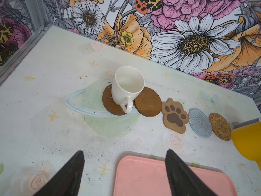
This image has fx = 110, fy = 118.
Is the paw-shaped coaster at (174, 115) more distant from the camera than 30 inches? No.
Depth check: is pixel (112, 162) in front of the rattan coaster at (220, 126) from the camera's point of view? Yes.
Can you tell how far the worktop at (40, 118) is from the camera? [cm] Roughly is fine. 28
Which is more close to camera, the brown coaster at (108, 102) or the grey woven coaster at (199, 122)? brown coaster
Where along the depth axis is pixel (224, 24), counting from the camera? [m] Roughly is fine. 0.40
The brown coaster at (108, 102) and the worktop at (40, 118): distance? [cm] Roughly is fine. 18
